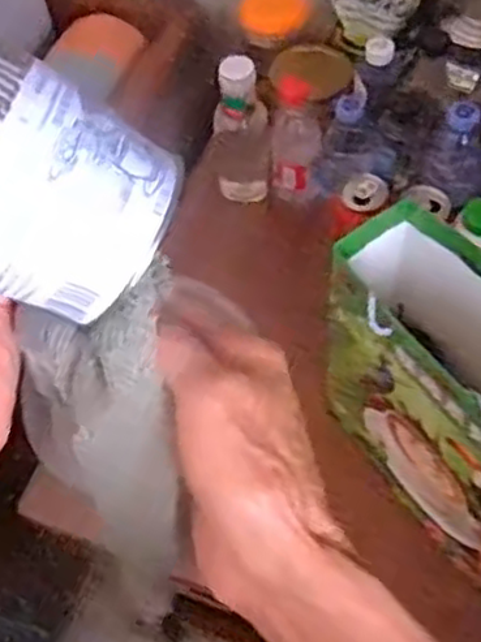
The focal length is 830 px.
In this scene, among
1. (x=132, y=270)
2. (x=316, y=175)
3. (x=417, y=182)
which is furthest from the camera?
(x=316, y=175)

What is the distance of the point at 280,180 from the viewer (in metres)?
1.00

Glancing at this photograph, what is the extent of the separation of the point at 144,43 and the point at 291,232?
0.34 metres

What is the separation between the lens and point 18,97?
25.6 cm

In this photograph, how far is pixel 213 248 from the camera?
3.510 ft

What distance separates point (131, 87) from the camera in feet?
3.56

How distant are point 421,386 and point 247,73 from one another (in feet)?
1.39

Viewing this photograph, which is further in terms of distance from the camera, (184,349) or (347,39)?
(347,39)

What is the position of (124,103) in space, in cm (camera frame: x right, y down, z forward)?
(-15.7, -29.3, 108.2)

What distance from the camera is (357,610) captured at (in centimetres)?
28.1

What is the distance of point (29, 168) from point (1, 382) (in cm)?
10.1

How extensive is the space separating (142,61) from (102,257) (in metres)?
0.88

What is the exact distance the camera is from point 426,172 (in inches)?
34.39

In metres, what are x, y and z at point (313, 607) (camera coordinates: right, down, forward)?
(0.023, 0.091, 0.283)

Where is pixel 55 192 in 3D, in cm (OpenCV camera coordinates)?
(-6.0, -4.2, 26.4)

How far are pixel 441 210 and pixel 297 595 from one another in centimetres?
66.2

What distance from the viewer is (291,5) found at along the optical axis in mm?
1034

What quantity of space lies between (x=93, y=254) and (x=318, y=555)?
0.401ft

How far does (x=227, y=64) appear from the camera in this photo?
896 millimetres

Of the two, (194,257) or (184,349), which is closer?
(184,349)

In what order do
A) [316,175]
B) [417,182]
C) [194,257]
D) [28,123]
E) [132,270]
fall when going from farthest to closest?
[194,257] → [316,175] → [417,182] → [132,270] → [28,123]

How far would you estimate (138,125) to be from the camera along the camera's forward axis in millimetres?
1082

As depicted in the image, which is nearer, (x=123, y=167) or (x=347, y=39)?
(x=123, y=167)
